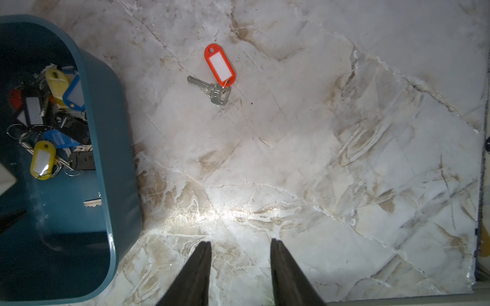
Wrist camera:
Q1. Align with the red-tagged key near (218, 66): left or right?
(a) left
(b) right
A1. a

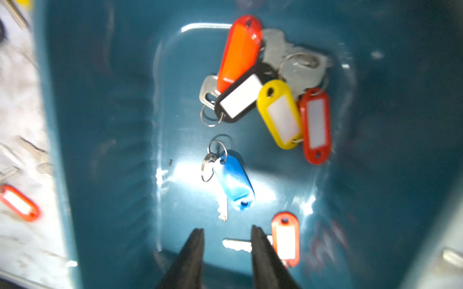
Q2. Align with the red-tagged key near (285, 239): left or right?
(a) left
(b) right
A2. b

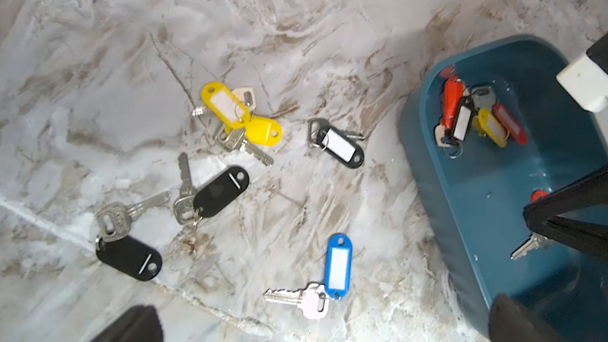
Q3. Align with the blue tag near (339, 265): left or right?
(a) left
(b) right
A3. b

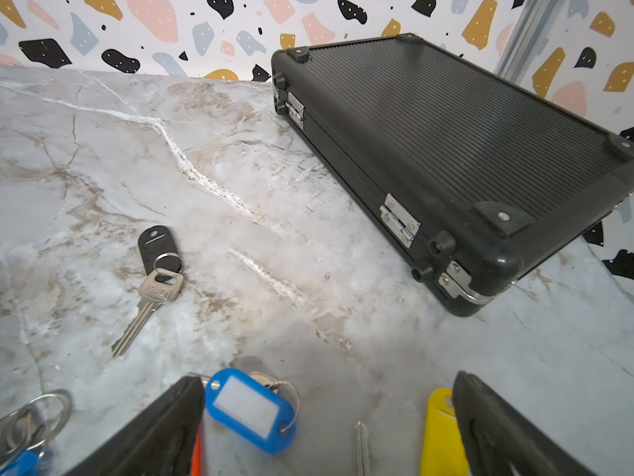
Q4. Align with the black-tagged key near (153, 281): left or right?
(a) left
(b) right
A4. a

